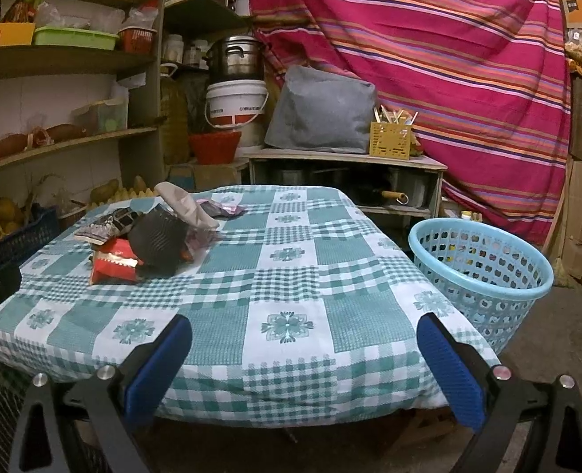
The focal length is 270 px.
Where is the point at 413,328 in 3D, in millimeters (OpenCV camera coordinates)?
(117, 89, 234)

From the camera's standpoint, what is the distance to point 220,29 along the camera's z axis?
1170 millimetres

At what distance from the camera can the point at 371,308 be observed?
0.889ft

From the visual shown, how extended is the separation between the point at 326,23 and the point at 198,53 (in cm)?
69.3

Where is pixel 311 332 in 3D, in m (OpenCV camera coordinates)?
(0.019, 0.089, 0.244)

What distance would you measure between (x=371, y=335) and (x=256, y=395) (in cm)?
11.8

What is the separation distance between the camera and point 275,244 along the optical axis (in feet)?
1.404

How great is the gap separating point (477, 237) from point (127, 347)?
0.574 metres

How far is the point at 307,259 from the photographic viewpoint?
37.6 cm

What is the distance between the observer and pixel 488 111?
996 millimetres

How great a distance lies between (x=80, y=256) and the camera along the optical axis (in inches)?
15.52

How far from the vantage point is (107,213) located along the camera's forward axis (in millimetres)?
630

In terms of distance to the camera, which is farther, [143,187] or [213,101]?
[213,101]

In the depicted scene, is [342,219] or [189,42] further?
[189,42]

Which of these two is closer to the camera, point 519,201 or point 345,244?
point 345,244

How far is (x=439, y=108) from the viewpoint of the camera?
1067 mm

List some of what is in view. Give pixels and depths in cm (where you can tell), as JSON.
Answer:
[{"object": "striped red cloth", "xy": [435, 54], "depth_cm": 98.9}, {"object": "low cabinet", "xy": [346, 164]}, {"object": "light blue perforated basket", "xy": [479, 272], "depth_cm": 44.4}, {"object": "red wrapper", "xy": [112, 264], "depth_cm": 30.7}]

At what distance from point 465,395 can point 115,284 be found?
0.391m
